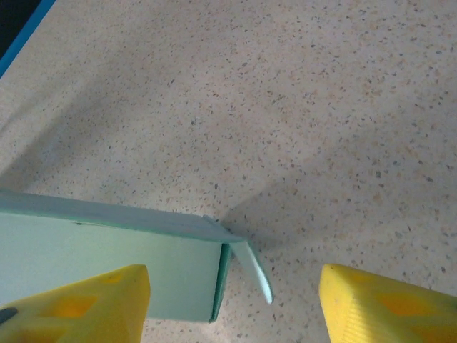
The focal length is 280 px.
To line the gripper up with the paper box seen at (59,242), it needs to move 7.5 cm left.
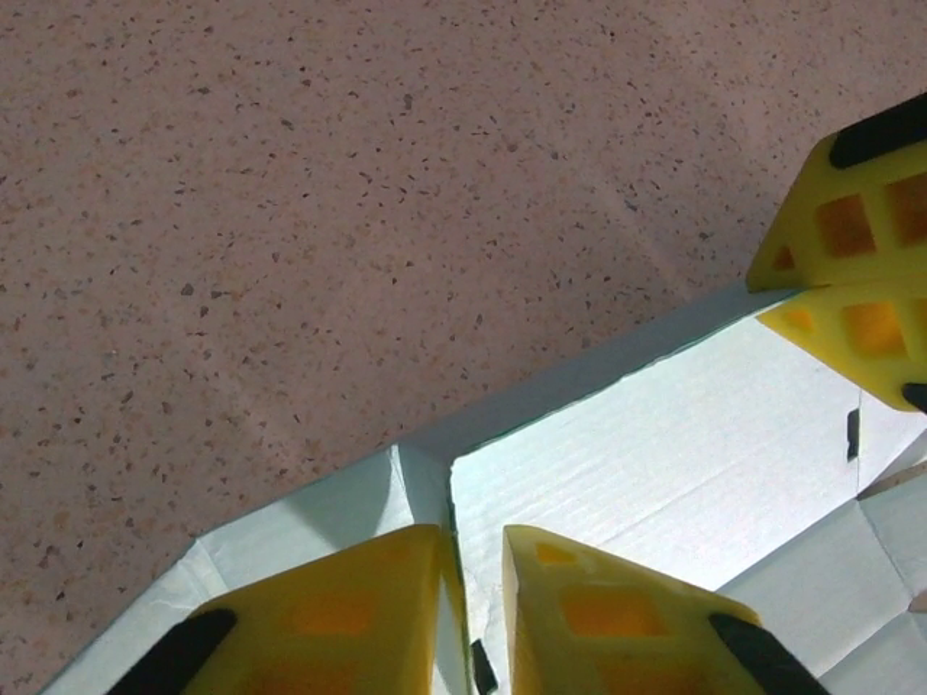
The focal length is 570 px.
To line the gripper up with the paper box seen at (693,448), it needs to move 6.5 cm right.
